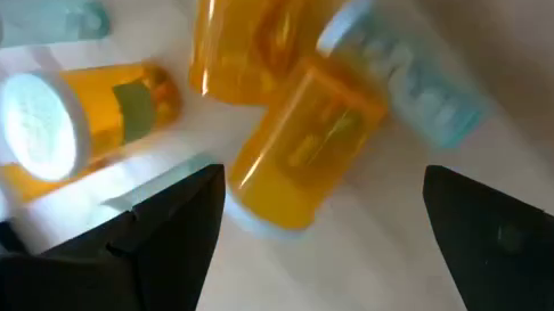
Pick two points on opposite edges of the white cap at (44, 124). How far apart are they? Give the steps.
Actual size ≈ 4.4 cm
Endpoints: (31, 73), (58, 180)
Size in pixels = √((58 - 31)² + (180 - 73)²) = 110 px
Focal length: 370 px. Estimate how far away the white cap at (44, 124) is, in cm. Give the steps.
Distance from the camera = focal length · actual size / size in pixels = 370 · 4.4 / 110 = 14.8 cm
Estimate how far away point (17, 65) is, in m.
0.24
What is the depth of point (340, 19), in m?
0.14
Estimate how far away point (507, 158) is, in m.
0.14
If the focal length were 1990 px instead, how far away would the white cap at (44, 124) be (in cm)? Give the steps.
Distance from the camera = focal length · actual size / size in pixels = 1990 · 4.4 / 110 = 79.6 cm
